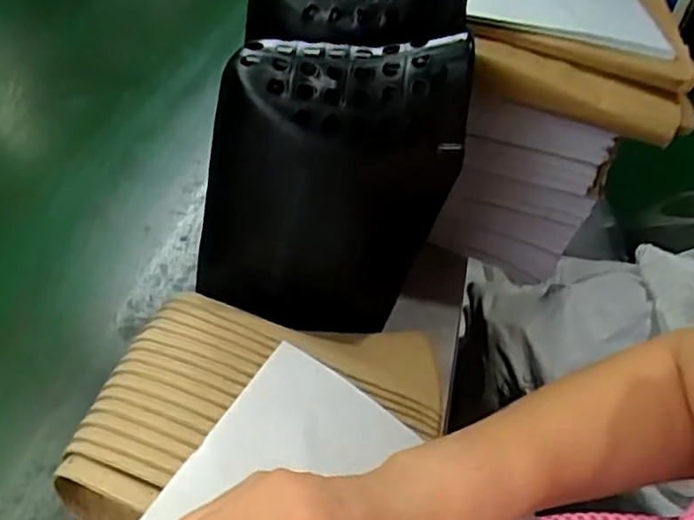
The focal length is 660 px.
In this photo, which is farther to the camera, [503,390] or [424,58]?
[503,390]

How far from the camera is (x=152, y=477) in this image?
1.184ft

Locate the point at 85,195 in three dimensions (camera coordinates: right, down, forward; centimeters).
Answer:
(-29.0, -7.2, 71.7)

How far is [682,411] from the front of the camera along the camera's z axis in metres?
0.363

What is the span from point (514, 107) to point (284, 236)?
0.246 meters

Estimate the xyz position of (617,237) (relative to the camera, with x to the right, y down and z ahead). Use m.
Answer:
(0.580, -0.048, 1.469)

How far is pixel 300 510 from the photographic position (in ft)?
0.785

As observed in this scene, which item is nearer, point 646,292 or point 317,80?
point 317,80

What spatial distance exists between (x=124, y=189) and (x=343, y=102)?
1.358 ft

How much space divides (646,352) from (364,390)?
170 millimetres

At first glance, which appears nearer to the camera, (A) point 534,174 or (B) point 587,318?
(A) point 534,174

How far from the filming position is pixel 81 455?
0.378 meters

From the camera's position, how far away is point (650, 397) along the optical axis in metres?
0.354

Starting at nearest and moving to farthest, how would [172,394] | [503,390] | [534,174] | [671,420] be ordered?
[671,420]
[172,394]
[534,174]
[503,390]

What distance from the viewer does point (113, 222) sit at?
69.9 cm

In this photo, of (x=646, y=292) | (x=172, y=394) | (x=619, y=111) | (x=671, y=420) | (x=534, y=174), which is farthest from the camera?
(x=646, y=292)

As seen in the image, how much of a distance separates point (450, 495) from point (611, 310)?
65.3 centimetres

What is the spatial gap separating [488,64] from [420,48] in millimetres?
166

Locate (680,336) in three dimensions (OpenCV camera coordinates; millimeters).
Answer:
(189, 43, 391)

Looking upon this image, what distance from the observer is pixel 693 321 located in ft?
2.843

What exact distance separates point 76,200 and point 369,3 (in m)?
0.424

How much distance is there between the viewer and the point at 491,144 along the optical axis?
2.061 feet

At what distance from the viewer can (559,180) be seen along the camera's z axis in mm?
640
